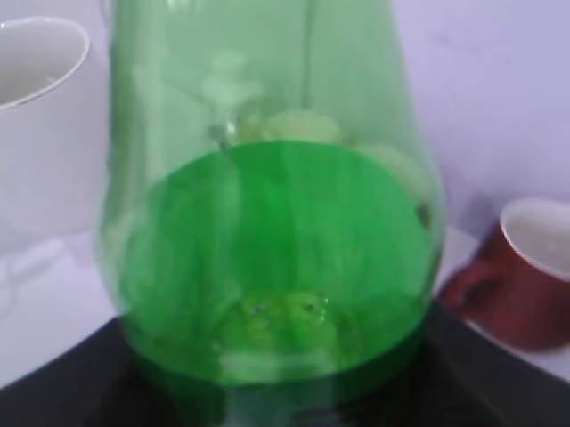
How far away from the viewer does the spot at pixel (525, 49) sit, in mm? Approx. 325 mm.
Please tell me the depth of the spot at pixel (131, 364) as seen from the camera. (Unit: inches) Approx. 2.8 in.
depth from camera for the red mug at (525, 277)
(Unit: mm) Approx. 293 mm.
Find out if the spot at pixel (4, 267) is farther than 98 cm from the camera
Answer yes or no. No.
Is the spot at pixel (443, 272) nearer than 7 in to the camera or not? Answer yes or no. No.
